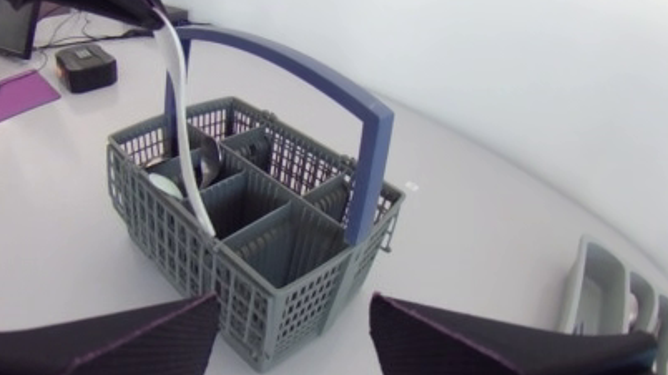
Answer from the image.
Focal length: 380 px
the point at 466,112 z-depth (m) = 0.723
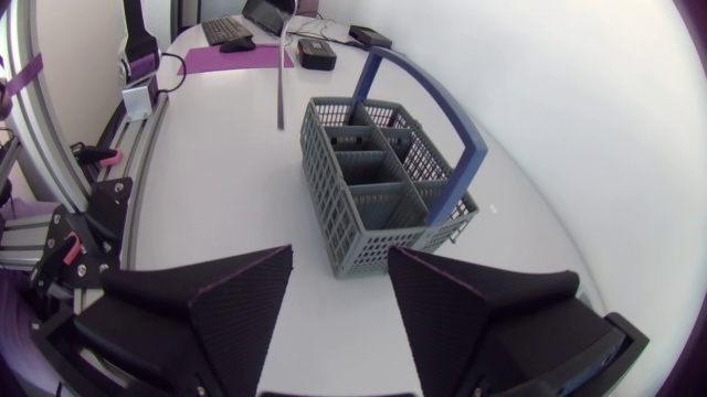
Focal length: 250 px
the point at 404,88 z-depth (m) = 0.748
